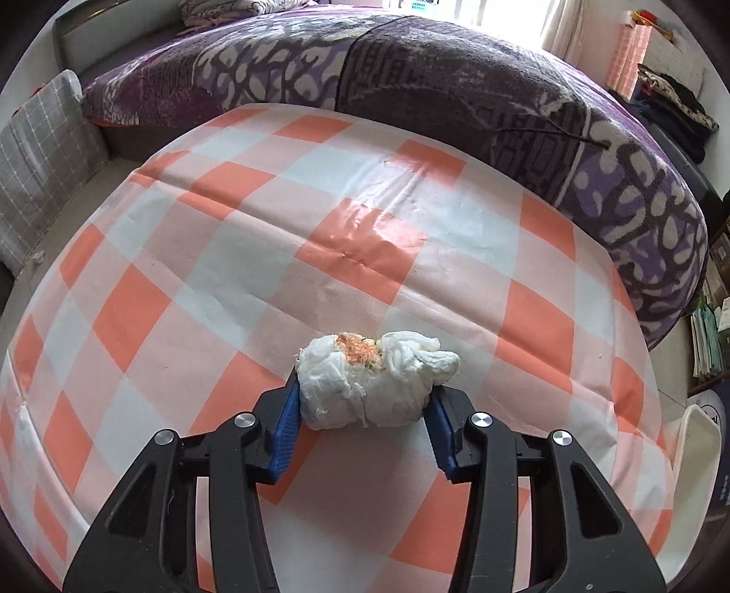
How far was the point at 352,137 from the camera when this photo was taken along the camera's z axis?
21.6 cm

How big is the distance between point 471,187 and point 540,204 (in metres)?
0.07

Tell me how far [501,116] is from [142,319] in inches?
12.99

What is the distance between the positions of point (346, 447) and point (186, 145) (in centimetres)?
29.8

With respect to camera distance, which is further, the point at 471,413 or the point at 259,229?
the point at 259,229

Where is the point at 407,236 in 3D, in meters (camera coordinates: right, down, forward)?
(0.024, -0.035, 0.157)

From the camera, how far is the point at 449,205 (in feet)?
0.58

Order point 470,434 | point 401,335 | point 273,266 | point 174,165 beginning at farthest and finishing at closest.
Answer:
point 174,165 > point 273,266 > point 401,335 > point 470,434

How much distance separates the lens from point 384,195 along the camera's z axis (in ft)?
0.57

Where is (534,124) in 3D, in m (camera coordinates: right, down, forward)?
(0.162, -0.165, 0.194)

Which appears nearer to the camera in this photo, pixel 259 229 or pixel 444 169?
pixel 259 229

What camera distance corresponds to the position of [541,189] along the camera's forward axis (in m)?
0.23

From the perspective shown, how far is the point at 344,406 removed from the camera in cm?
9.4

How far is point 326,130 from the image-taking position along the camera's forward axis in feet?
0.73

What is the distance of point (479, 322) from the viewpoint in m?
0.13

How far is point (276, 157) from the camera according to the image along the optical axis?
0.19 metres

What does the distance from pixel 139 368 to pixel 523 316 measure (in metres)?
0.22
